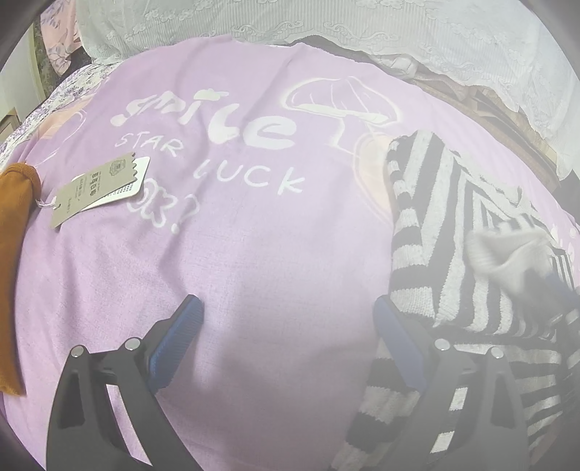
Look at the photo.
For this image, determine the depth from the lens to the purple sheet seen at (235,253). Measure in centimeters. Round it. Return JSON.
{"value_cm": 12}
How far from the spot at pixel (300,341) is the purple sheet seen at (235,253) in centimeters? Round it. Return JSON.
{"value_cm": 6}
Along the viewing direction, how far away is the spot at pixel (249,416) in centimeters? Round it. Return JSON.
{"value_cm": 8}
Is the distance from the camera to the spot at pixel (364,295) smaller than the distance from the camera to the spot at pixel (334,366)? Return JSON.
{"value": false}
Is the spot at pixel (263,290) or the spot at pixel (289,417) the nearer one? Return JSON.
{"value": "spot at pixel (289,417)"}
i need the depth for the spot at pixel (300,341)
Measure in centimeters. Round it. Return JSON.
{"value_cm": 10}
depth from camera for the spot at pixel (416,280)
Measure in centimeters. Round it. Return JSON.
{"value_cm": 10}
